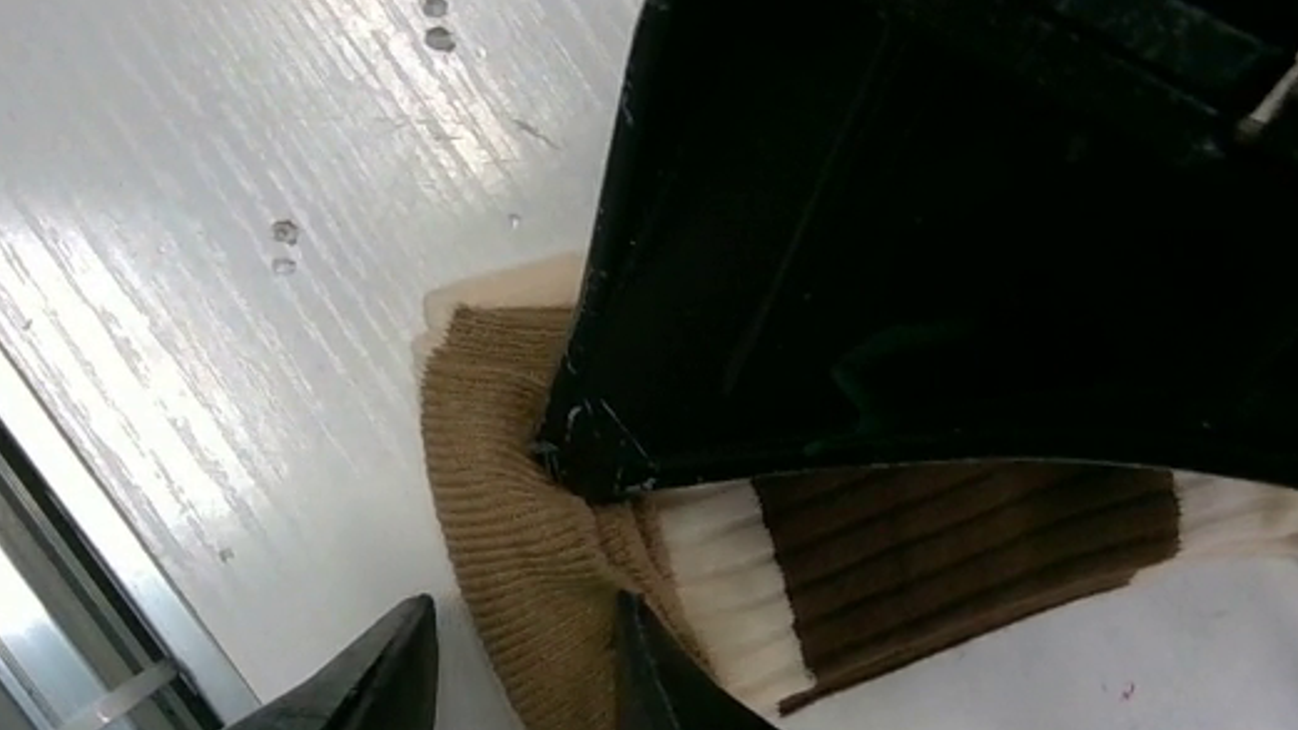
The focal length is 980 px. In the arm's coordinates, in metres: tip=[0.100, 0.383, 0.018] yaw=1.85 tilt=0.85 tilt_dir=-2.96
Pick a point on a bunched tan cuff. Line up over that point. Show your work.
Bunched tan cuff: at (509, 534)
Spot straight below the gripper: (521, 624)
Offset right in the picture ≈ -0.001 m
Offset up in the picture ≈ 0.014 m
Picture right, in the arm's axes = (cos(yaw), sin(yaw)) = (cos(1.85), sin(1.85)) = (-0.276, 0.961)
Picture up, in the arm's axes = (-sin(yaw), cos(yaw)) = (-0.961, -0.276)
Move = offset right × picture right + offset up × picture up = -0.001 × (-0.276, 0.961) + 0.014 × (-0.961, -0.276) = (-0.013, -0.005) m
New position = tip + move = (0.100, 0.383) + (-0.013, -0.005) = (0.087, 0.378) m
Length of the move = √((-0.013)² + (-0.005)²) = 0.014 m
Already lined up (within 0.02 m)? 0.014 < 0.02, so yes
